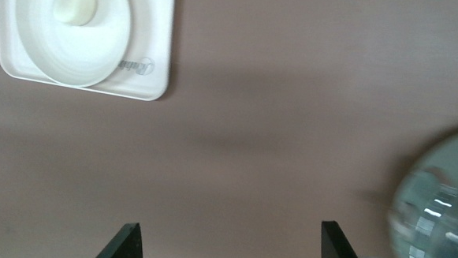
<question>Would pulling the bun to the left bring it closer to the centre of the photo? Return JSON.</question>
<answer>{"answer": "no"}</answer>
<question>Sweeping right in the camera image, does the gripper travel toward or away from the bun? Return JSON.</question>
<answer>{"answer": "away from"}</answer>
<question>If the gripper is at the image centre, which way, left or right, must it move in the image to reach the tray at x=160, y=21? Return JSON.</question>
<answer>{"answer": "left"}</answer>
